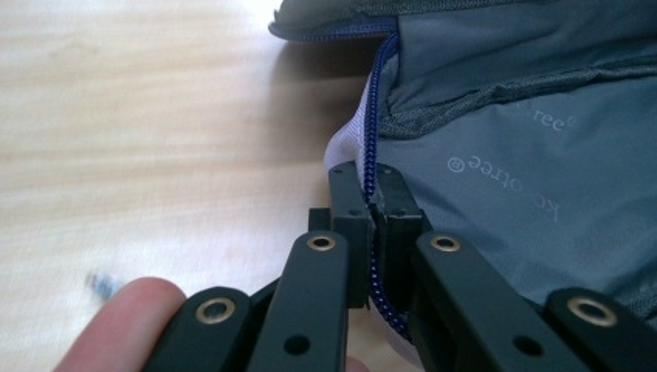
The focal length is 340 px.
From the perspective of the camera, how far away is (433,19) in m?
0.144

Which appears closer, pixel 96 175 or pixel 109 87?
pixel 96 175

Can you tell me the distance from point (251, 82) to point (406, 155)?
86mm

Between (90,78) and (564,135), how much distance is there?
23.6cm

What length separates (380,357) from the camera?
0.117 meters

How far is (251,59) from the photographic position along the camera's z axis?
179 millimetres

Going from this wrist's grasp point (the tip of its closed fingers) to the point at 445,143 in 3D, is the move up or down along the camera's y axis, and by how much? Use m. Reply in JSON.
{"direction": "up", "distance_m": 0.026}

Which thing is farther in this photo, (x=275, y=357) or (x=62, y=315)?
(x=62, y=315)

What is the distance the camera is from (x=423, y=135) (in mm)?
160

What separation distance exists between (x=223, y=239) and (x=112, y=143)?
6.8cm

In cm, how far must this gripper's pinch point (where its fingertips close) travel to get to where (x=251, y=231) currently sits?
4.7

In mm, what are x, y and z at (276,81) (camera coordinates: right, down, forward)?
(-26, -54, 173)

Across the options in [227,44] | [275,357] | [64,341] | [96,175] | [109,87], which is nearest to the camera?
[275,357]

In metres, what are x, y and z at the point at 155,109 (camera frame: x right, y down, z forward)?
(-0.080, -0.036, 0.156)

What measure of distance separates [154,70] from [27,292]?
0.109 m

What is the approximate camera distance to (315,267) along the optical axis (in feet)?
0.220

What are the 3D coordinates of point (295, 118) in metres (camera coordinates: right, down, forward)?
(-0.015, -0.032, 0.163)

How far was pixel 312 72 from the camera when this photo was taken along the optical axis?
0.179 metres

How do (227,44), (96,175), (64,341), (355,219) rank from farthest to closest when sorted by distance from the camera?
(227,44), (96,175), (64,341), (355,219)

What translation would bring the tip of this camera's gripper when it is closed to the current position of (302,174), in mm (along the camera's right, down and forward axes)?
(-21, -11, 36)

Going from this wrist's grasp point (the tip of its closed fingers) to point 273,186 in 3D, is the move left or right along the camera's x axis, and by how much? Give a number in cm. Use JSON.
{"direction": "left", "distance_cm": 3.3}

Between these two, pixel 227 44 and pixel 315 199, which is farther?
pixel 227 44

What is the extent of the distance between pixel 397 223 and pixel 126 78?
0.507 feet

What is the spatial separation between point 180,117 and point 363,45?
109 mm

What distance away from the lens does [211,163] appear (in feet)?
0.478

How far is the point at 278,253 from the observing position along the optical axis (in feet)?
0.427

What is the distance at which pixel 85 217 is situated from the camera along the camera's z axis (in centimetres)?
12.8
